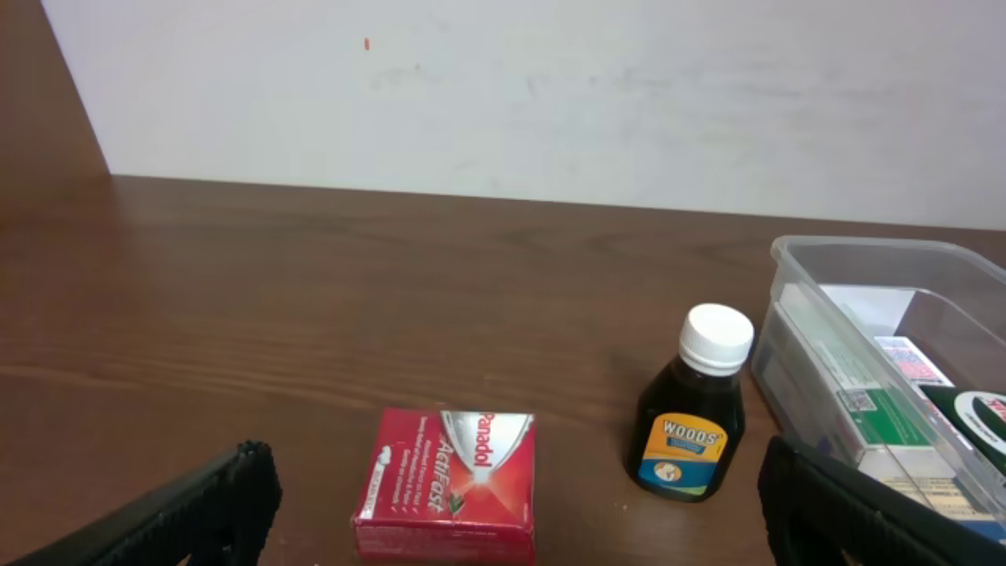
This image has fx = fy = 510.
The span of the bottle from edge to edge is 1.9 inches.
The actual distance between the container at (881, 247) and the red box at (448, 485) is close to 12.4 inches.
